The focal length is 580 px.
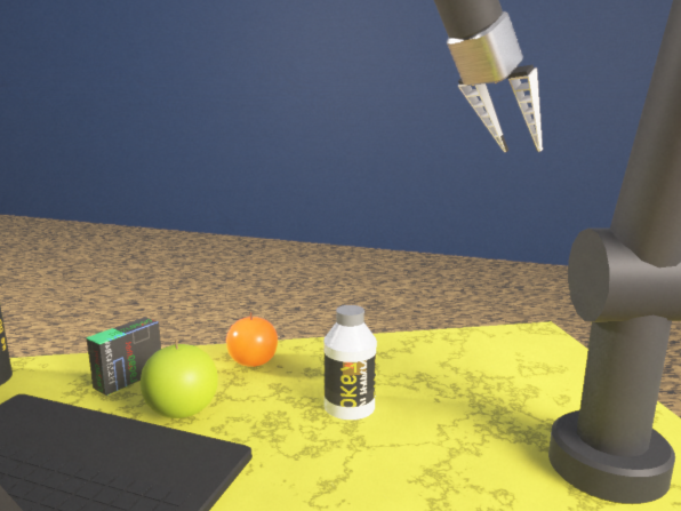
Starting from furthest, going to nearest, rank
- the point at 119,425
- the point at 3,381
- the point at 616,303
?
the point at 3,381
the point at 119,425
the point at 616,303

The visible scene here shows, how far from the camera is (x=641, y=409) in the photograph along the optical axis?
49.8 cm

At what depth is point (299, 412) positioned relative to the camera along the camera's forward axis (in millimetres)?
641

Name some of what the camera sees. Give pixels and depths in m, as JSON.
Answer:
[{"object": "box", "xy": [121, 353], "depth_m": 0.678}, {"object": "bottle", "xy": [350, 366], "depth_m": 0.609}]

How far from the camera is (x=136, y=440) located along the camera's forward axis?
56.6 cm

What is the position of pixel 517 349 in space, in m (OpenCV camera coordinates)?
(0.242, 0.128, 0.798)

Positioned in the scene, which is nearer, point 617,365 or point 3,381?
point 617,365

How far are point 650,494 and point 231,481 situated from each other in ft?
1.19

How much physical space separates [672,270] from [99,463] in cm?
51.9

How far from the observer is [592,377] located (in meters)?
0.51

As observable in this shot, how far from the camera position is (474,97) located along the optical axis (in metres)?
0.78

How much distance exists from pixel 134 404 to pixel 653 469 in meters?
0.53

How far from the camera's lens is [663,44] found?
0.41 m

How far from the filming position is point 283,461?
1.825 ft

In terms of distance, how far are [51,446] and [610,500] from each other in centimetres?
51.6

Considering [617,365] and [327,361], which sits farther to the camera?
[327,361]

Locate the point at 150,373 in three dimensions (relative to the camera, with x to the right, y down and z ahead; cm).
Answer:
(-19.8, 12.2, 59.9)

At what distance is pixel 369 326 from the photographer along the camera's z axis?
2553 mm
